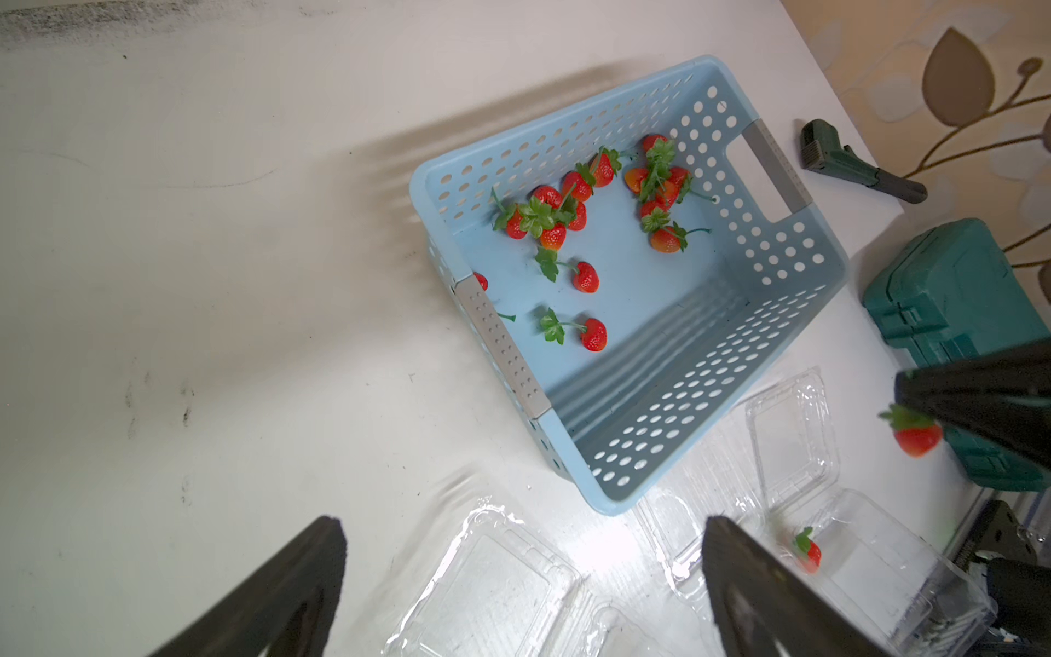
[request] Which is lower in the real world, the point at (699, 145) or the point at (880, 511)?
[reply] The point at (880, 511).
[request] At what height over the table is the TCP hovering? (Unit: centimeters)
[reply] 17 centimetres.
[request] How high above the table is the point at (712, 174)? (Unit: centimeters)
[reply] 4 centimetres.
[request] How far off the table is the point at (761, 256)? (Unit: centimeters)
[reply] 3 centimetres.
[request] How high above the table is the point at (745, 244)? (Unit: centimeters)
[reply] 3 centimetres.
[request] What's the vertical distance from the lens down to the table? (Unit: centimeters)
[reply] 27 centimetres.
